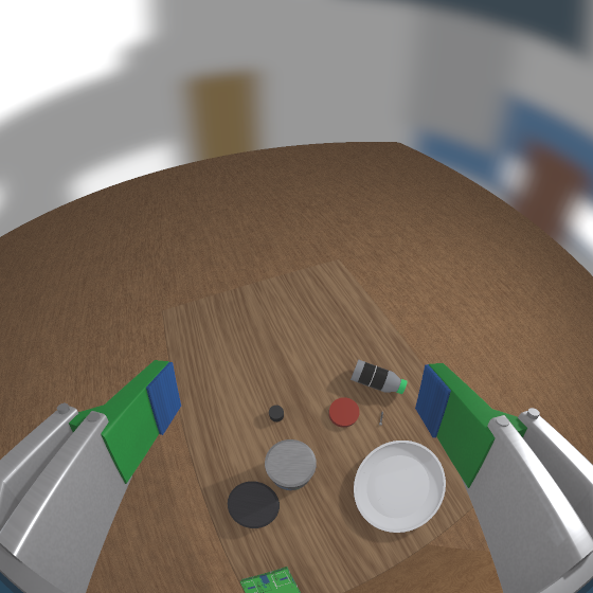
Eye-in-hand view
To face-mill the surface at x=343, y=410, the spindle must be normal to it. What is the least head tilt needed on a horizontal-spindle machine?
roughly 90°

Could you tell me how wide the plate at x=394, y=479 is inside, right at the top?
roughly 16.9 centimetres

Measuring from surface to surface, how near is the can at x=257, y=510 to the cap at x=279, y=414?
roughly 12.4 centimetres

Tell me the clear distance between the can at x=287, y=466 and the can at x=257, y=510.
roughly 1.1 centimetres

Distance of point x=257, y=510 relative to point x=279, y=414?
roughly 18.5 centimetres

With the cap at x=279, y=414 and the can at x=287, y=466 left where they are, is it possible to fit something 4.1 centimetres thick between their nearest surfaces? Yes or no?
yes

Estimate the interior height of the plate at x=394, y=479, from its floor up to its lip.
roughly 1.6 centimetres

